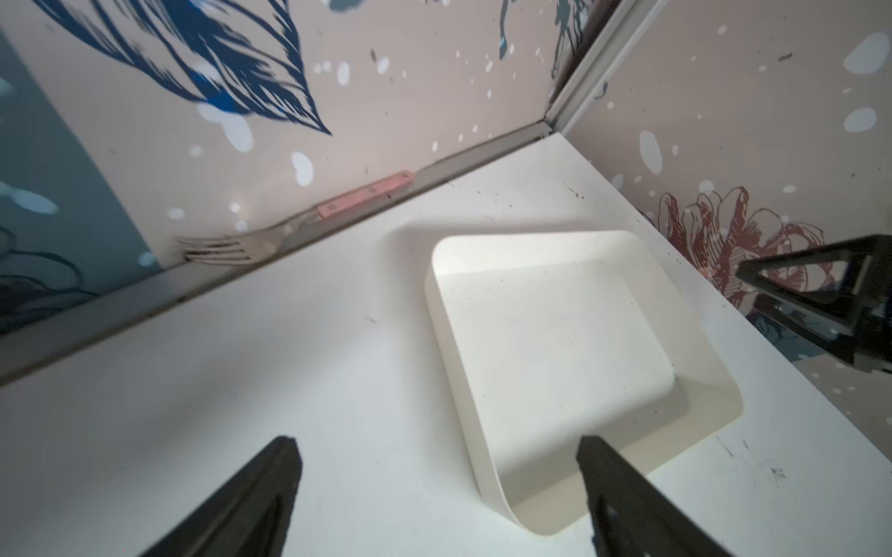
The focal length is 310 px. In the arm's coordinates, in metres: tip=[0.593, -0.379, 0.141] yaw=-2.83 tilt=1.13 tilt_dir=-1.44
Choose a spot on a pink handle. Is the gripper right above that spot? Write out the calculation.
Pink handle: at (366, 194)
Where the gripper would land: (371, 480)
Offset right in the image ≈ -0.031 m
Offset up in the image ≈ 0.225 m
Image right, in the arm's axes = (cos(yaw), sin(yaw)) = (cos(-2.83), sin(-2.83)) = (-0.952, -0.307)
Image up, in the arm's axes = (-sin(yaw), cos(yaw)) = (0.307, -0.952)
Move = offset right × image right + offset up × image up = -0.031 × (-0.952, -0.307) + 0.225 × (0.307, -0.952) = (0.099, -0.205) m
Goal = tip + move = (0.593, -0.379) + (0.099, -0.205) = (0.692, -0.584) m
Length of the move = √(0.099² + (-0.205)²) = 0.228 m
Lined up (within 0.02 m)? 0.228 ≥ 0.02, so no
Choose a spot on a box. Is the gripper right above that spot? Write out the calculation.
Box: at (554, 346)
Where the gripper would land: (371, 480)
Offset right in the image ≈ 0.157 m
Offset up in the image ≈ 0.101 m
Image right, in the arm's axes = (cos(yaw), sin(yaw)) = (cos(-2.83), sin(-2.83)) = (-0.952, -0.307)
Image up, in the arm's axes = (-sin(yaw), cos(yaw)) = (0.307, -0.952)
Move = offset right × image right + offset up × image up = 0.157 × (-0.952, -0.307) + 0.101 × (0.307, -0.952) = (-0.118, -0.144) m
Goal = tip + move = (0.593, -0.379) + (-0.118, -0.144) = (0.475, -0.523) m
Length of the move = √((-0.118)² + (-0.144)²) = 0.186 m
Lined up (within 0.02 m)? 0.186 ≥ 0.02, so no
